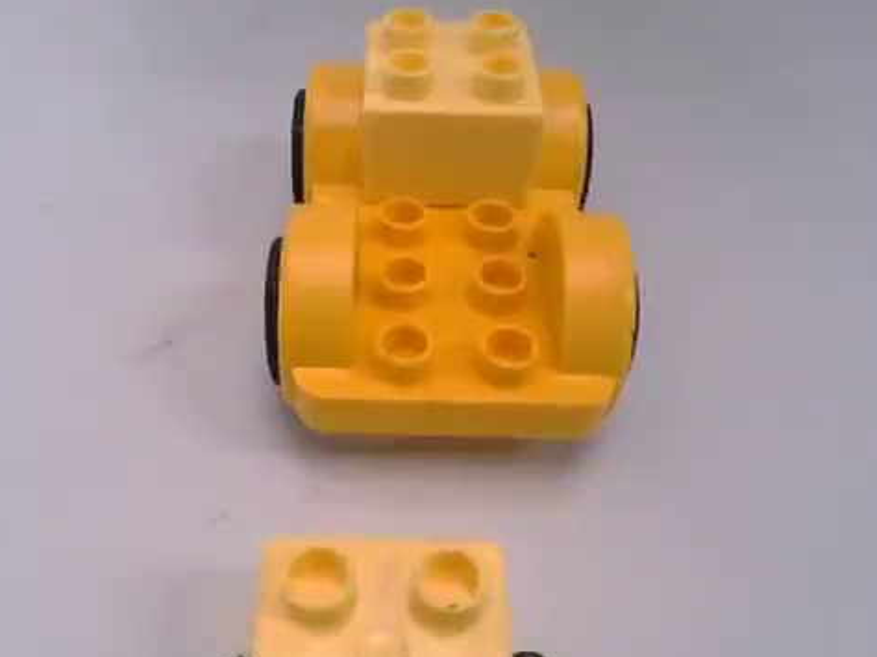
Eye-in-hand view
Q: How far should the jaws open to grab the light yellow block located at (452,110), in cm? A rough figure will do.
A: Looks like 3 centimeters.
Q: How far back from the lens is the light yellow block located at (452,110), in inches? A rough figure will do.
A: Roughly 5 inches.
